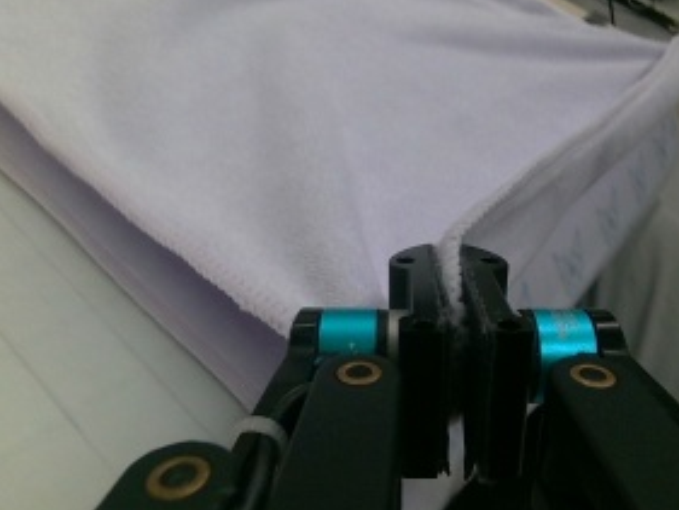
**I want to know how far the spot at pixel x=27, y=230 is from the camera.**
approximately 16.4 cm

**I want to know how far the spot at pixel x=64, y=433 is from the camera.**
approximately 12.6 cm

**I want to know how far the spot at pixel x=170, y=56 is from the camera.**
approximately 22.6 cm

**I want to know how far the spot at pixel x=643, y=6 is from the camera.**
approximately 282.8 cm

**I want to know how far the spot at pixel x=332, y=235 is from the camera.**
approximately 16.6 cm

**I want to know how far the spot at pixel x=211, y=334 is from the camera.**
approximately 14.6 cm

